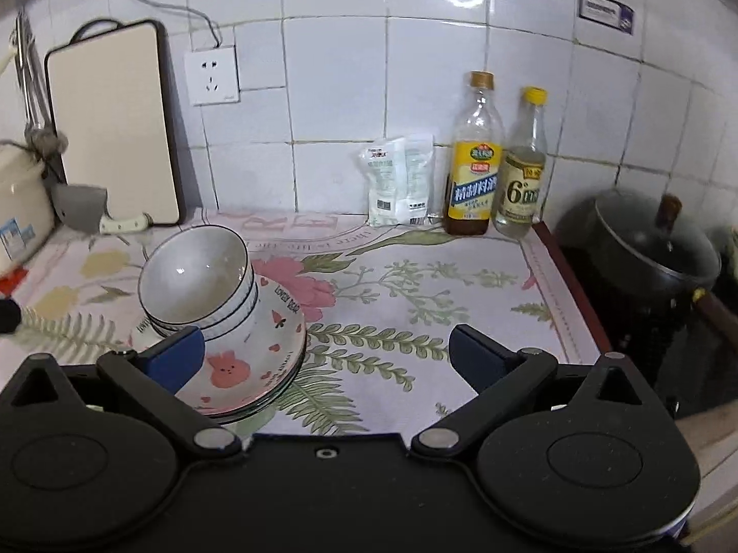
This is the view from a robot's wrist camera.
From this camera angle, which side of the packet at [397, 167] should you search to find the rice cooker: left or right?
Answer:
left
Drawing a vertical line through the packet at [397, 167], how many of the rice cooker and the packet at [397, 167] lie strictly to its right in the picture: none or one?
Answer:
none
